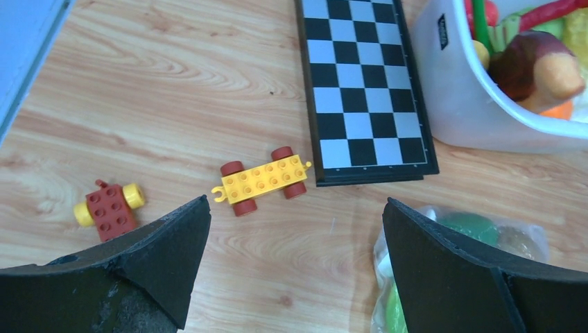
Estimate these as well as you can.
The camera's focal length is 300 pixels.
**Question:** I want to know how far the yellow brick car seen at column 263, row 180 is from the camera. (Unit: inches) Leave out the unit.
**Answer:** 13.7

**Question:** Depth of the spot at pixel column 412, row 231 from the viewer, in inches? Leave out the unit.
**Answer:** 4.4

